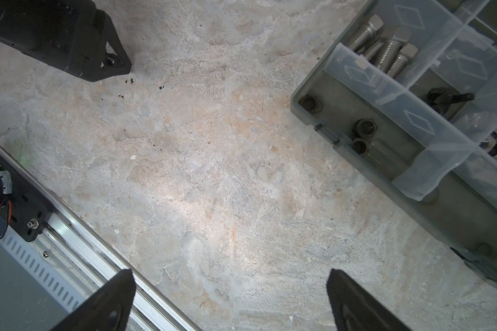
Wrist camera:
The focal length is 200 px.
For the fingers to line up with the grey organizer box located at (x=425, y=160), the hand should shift 209 mm to the right.
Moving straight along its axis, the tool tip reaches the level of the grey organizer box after 126 mm.
